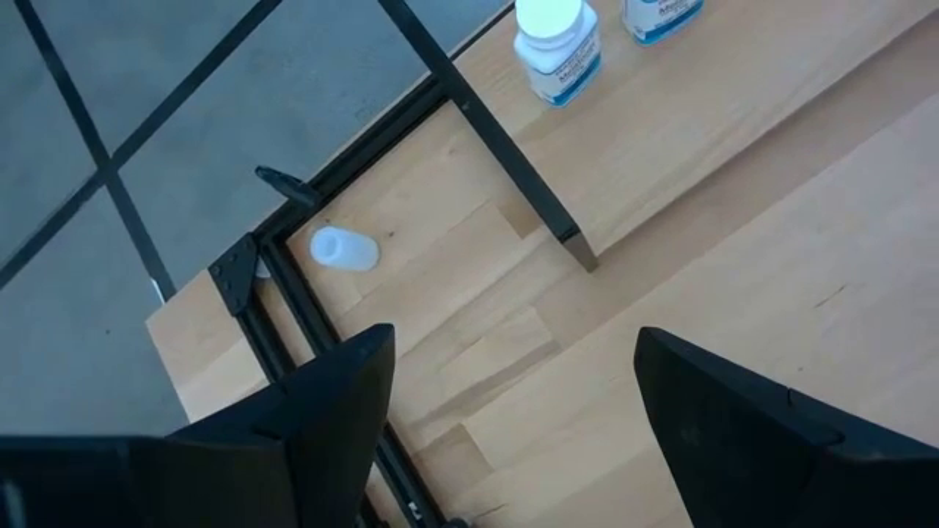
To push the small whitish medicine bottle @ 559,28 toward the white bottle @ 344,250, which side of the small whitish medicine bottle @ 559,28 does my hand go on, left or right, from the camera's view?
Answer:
right
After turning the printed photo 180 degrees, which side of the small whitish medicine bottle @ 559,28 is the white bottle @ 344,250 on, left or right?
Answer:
right
